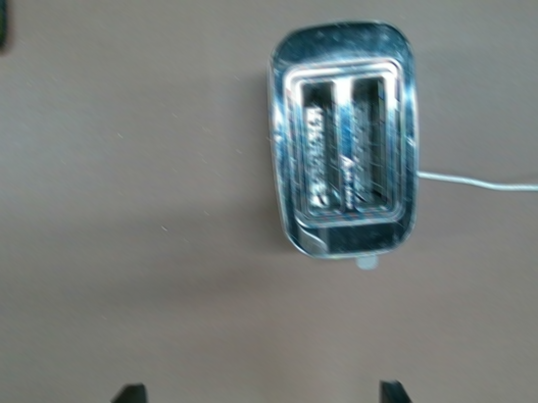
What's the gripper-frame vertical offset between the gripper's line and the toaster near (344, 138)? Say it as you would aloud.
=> up by fourteen centimetres
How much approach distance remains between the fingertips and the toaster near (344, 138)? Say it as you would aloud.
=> twenty-eight centimetres
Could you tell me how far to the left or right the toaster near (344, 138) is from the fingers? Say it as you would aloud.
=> right by seven centimetres
